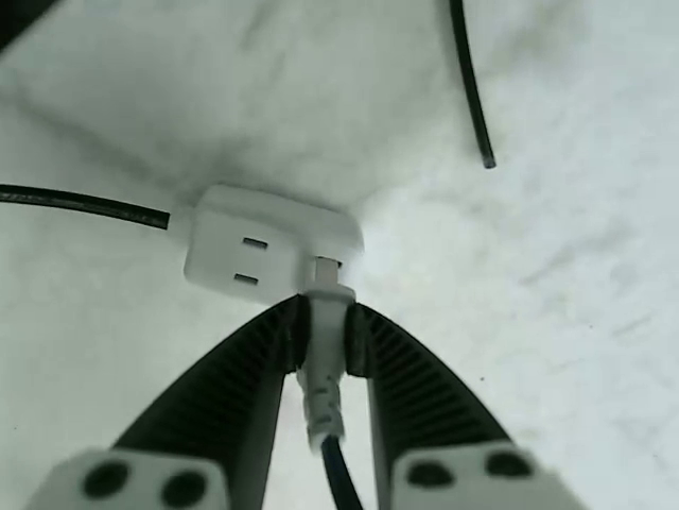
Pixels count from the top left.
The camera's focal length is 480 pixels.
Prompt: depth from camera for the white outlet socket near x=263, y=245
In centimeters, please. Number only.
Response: 14.2

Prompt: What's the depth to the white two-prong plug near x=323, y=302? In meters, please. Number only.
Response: 0.133

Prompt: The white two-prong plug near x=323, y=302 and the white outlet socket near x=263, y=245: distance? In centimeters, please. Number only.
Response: 2.5

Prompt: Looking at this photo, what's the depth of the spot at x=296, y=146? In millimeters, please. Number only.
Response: 135

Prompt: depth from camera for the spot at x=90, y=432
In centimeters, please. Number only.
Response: 18.4

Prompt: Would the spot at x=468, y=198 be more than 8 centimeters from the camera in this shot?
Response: yes

